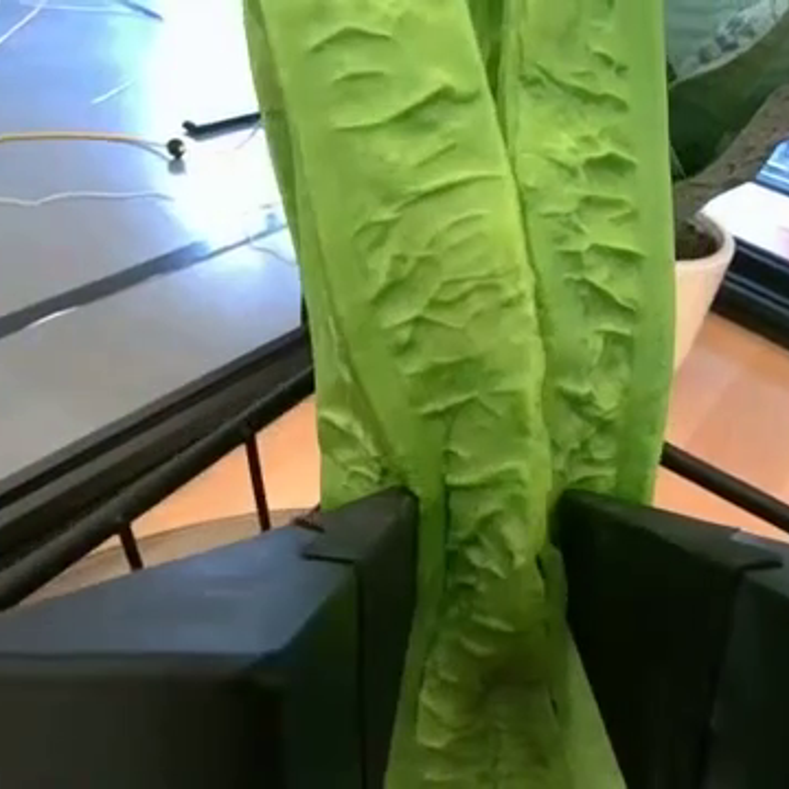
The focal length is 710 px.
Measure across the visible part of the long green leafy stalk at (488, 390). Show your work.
True span: about 5.1 cm
Opposite edges: (319, 399), (667, 382)
Span in pixels = sqrt((667 - 319)^2 + (399 - 382)^2) = 348 px
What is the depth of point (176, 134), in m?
2.735
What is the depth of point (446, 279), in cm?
9.2
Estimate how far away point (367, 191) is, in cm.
9.3
